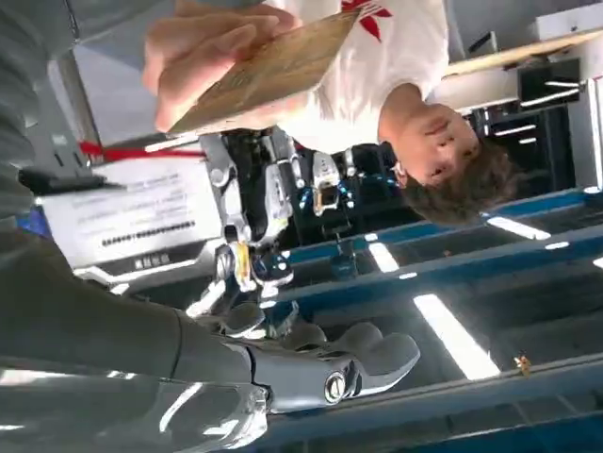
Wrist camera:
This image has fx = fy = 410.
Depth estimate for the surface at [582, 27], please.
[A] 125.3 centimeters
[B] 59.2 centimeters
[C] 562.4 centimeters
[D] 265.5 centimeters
[D] 265.5 centimeters
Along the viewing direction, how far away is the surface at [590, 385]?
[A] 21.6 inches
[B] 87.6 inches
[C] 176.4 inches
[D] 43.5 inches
[B] 87.6 inches
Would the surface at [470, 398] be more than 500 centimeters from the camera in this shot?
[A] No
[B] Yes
[A] No
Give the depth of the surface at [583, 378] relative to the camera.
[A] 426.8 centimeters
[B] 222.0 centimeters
[B] 222.0 centimeters
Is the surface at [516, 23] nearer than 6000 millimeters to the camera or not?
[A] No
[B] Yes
[B] Yes
